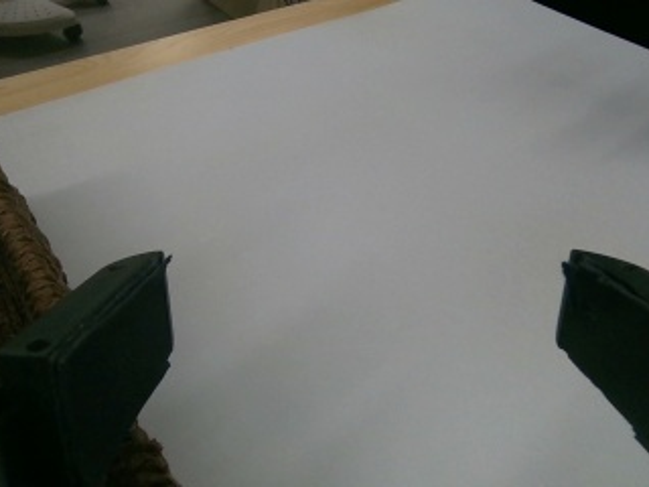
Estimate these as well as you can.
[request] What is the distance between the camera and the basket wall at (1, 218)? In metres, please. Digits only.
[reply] 0.122
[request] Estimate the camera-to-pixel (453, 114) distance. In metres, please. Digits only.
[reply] 0.377
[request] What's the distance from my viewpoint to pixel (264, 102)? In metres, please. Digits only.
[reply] 0.368
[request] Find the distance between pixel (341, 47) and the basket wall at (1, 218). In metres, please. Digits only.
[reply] 0.388
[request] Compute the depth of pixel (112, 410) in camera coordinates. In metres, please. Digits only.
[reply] 0.070
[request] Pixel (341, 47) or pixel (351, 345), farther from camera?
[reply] pixel (341, 47)
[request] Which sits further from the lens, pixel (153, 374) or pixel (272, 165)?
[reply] pixel (272, 165)
